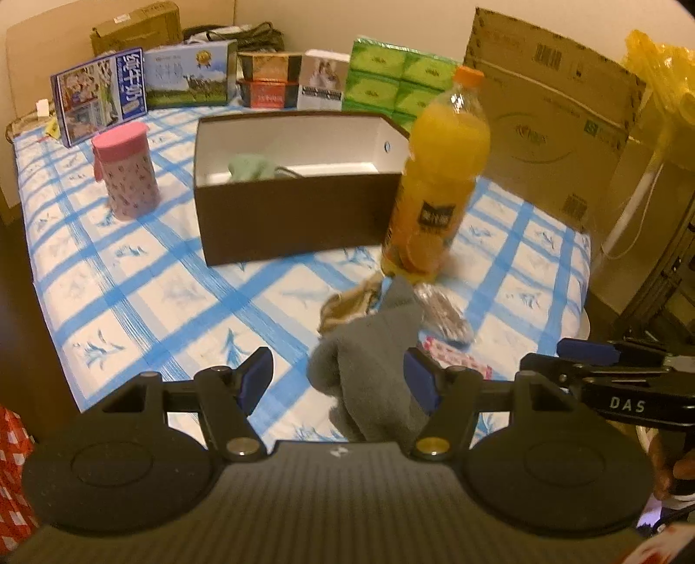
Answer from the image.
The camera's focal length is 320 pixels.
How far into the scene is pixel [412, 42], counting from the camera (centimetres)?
The depth is 104.9 centimetres.
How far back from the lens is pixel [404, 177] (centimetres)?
Looks like 34.7 centimetres.
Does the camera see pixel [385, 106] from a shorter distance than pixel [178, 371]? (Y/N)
N.
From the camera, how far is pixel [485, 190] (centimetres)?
It's 64.9 centimetres away.
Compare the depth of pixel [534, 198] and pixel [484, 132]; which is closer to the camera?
pixel [484, 132]
